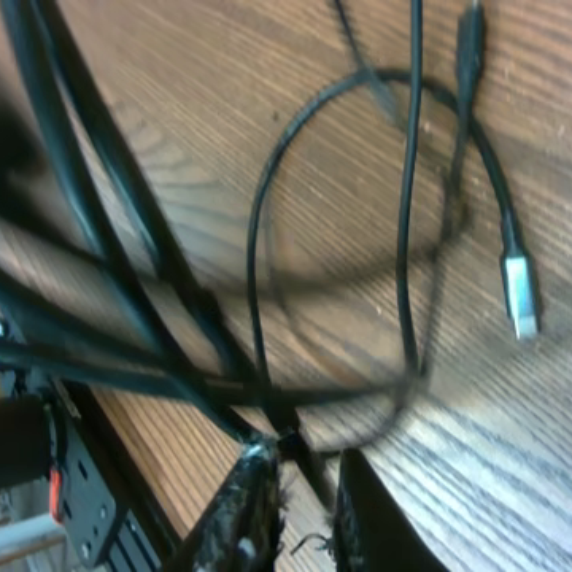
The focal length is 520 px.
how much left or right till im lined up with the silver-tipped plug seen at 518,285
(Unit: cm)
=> Around 7.4 centimeters to the right.
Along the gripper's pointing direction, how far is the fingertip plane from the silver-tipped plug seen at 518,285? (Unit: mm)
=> Estimated 100 millimeters.
